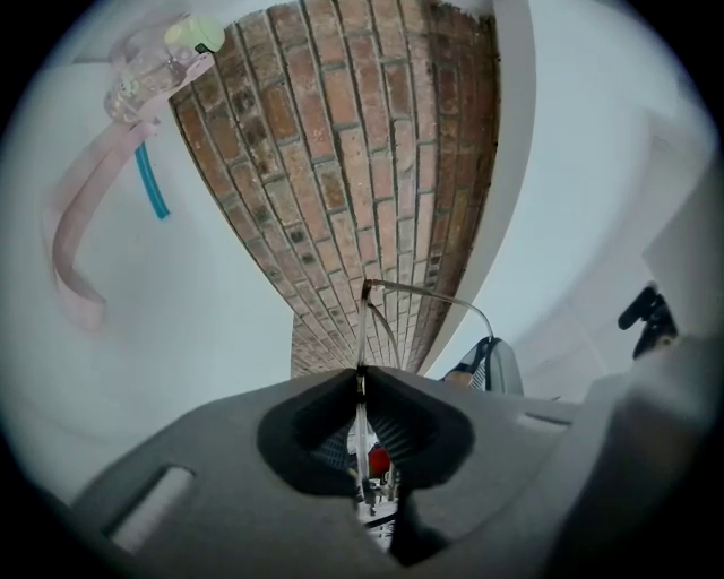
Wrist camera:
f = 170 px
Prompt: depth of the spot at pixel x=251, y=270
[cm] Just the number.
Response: 41.6

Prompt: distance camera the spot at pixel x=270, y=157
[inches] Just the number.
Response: 10.5

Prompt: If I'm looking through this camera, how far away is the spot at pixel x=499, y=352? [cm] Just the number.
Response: 12.4

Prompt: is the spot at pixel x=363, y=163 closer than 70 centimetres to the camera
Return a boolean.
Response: true

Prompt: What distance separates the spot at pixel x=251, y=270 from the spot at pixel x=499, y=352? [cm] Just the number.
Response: 52.6

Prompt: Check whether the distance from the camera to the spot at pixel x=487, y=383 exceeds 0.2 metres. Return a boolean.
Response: false

